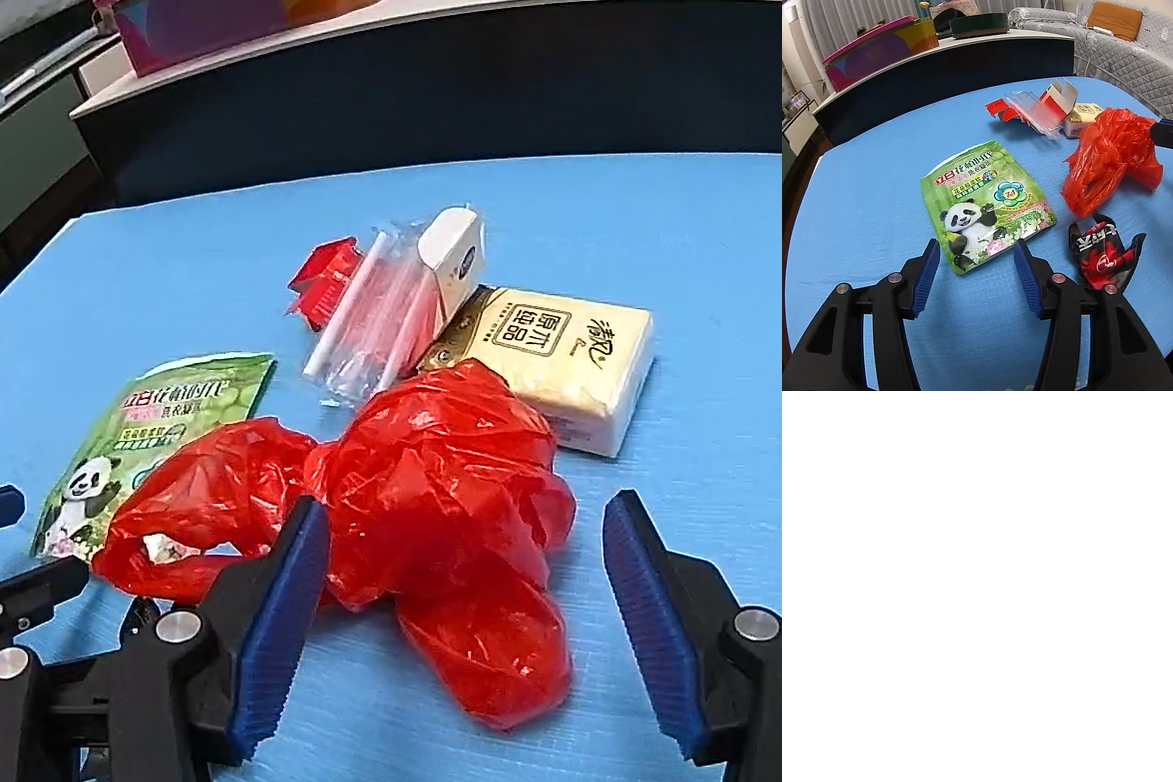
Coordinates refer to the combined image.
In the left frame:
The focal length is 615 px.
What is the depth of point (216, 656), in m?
0.07
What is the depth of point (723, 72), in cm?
29.4
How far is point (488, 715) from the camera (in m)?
0.13
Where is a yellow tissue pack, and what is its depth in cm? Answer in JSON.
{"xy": [556, 355], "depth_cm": 20.2}
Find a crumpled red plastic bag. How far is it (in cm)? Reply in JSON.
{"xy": [426, 505], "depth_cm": 12.4}
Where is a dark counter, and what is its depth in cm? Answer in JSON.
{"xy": [466, 36], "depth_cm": 32.2}
